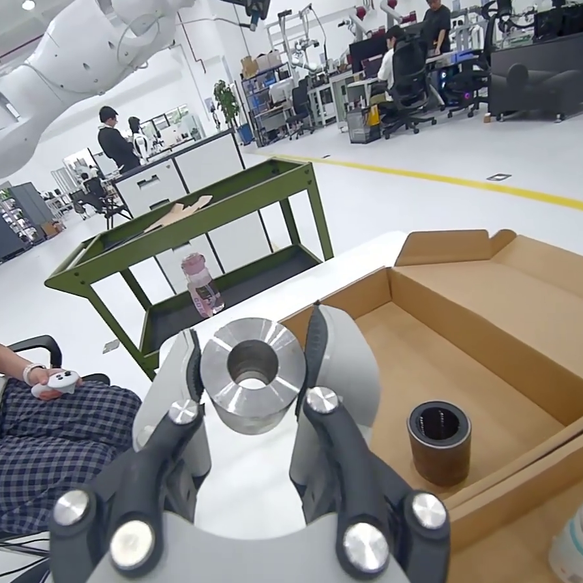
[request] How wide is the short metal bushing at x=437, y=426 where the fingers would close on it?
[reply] 4.8 cm
